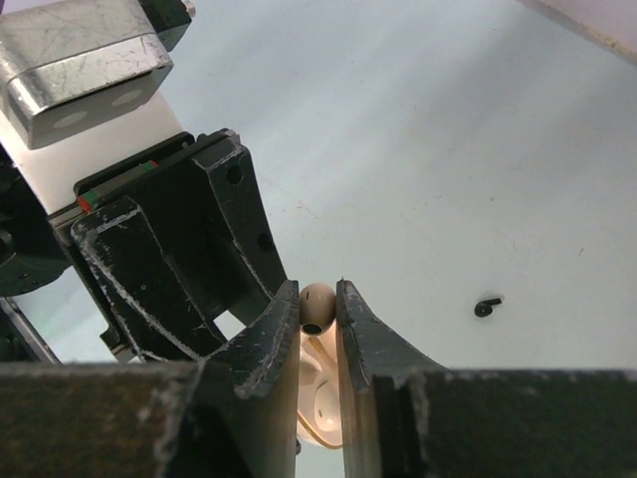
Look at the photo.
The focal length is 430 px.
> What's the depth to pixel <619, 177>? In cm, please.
46.4 cm
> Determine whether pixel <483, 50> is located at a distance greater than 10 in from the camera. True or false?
true
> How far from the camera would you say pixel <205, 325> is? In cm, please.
16.4 cm
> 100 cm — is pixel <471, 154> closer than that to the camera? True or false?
true
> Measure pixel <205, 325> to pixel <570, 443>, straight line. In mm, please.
148 mm
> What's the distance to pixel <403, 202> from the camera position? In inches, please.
19.0 in
